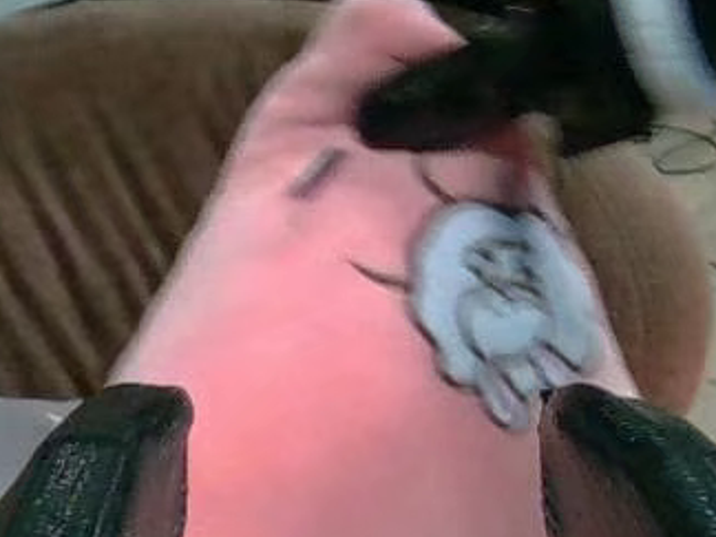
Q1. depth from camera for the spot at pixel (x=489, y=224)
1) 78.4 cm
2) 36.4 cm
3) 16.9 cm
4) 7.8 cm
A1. 2

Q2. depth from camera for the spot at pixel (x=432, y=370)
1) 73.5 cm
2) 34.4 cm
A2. 2

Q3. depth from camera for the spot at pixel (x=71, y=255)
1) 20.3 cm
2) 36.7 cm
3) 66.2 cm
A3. 3

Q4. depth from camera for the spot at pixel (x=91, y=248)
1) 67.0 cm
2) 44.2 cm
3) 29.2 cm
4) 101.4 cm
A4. 1

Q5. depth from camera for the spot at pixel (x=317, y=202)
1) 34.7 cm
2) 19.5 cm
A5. 1

